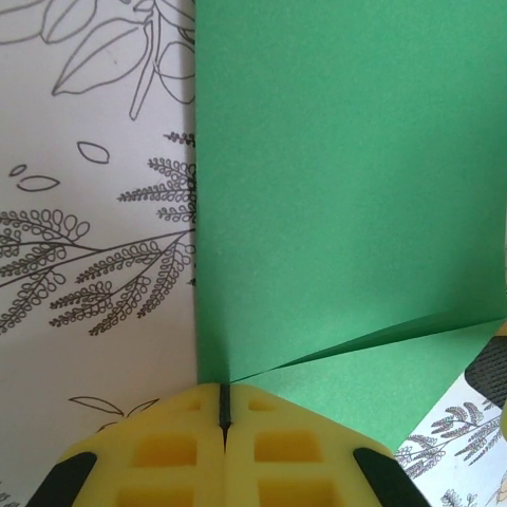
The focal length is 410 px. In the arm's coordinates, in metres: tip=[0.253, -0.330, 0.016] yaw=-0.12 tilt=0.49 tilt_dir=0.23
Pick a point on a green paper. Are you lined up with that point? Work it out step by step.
Green paper: at (357, 120)
Going straight down, the gripper lands at: (221, 400)
Offset right in the image ≈ 0.032 m
Offset up in the image ≈ 0.061 m
Image right, in the arm's axes = (cos(yaw), sin(yaw)) = (cos(-0.12), sin(-0.12)) = (0.993, -0.120)
Image up, in the arm's axes = (-sin(yaw), cos(yaw)) = (0.120, 0.993)
Move = offset right × image right + offset up × image up = 0.032 × (0.993, -0.120) + 0.061 × (0.120, 0.993) = (0.039, 0.057) m
New position = tip + move = (0.253, -0.330) + (0.039, 0.057) = (0.292, -0.273) m
Distance to move = √(0.039² + 0.057²) = 0.069 m
Lined up (within 0.02 m)? 0.069 ≥ 0.02, so no
